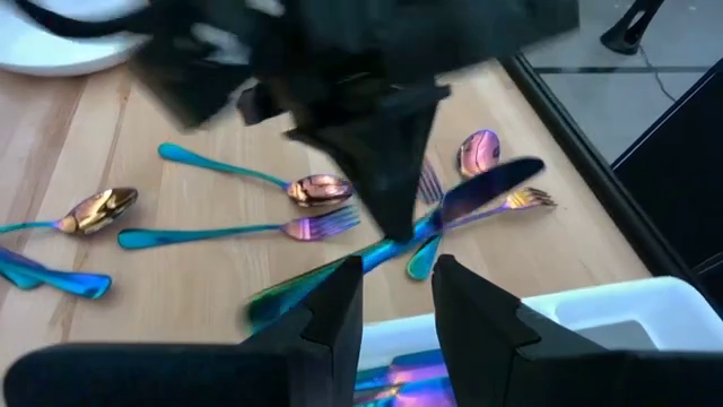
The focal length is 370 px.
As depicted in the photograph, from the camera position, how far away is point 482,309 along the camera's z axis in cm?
7.1

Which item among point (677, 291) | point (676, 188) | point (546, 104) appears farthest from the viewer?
point (676, 188)

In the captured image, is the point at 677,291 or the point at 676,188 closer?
the point at 677,291

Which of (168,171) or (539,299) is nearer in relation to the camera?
(539,299)

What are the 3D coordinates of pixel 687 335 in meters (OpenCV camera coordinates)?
(0.247, 0.100, 0.278)

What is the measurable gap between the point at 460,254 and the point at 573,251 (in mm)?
113

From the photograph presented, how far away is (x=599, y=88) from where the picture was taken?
2069 millimetres

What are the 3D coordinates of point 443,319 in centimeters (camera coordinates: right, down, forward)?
(2.0, 2.9, 9.3)

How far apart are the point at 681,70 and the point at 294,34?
3082 mm

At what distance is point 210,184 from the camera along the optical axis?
34.7cm

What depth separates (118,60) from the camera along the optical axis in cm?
42.0

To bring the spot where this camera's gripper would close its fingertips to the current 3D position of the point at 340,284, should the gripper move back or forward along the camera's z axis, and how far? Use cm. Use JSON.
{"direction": "back", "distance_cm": 2.6}

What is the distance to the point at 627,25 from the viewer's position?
7.624ft

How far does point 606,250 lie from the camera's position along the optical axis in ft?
1.15

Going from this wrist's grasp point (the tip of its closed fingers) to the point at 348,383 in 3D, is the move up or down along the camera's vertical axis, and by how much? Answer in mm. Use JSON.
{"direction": "down", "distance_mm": 19}

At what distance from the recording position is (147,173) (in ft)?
1.14

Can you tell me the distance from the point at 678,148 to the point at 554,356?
159.6 centimetres

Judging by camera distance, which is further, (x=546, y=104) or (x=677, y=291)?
(x=546, y=104)

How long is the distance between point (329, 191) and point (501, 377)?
0.938 ft

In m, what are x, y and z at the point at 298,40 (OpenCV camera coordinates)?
(-0.022, -0.056, 0.125)

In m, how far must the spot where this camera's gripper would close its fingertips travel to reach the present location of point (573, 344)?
0.06

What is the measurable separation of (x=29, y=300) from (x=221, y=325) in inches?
5.56

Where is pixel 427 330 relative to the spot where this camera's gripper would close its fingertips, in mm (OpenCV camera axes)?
(32, 66, 136)

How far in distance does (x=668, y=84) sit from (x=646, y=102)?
0.32 metres

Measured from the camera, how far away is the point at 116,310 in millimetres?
270

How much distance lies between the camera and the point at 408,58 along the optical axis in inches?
3.88

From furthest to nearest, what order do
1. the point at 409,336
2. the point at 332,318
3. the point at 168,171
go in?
the point at 168,171 > the point at 409,336 > the point at 332,318
